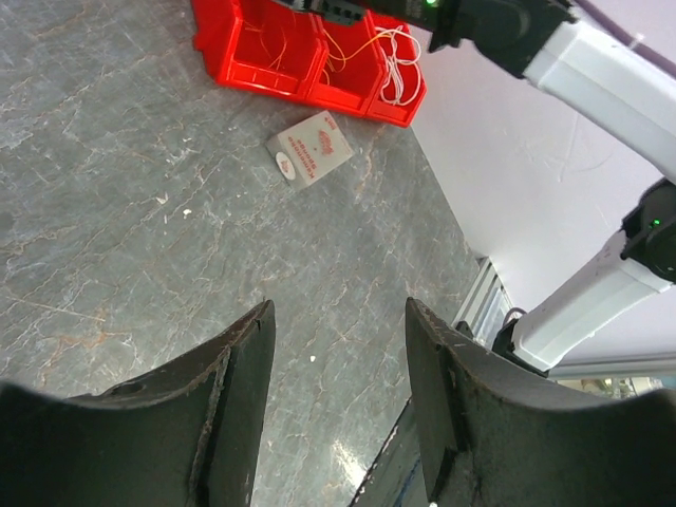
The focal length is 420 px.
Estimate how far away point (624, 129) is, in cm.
34.4
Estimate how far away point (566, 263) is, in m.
0.79
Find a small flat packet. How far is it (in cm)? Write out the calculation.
Location: (308, 150)
Edge pixels: (295, 125), (325, 174)
Size in the image = √((325 − 295)² + (174 − 125)²) = 57 px
Actual size ≈ 6.8 cm
Distance = focal length × actual size / size in the image = 420 × 6.8 / 57 = 50.1 cm
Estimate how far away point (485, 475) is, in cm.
6.6
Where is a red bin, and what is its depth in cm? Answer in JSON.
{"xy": [226, 54], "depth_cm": 40.6}
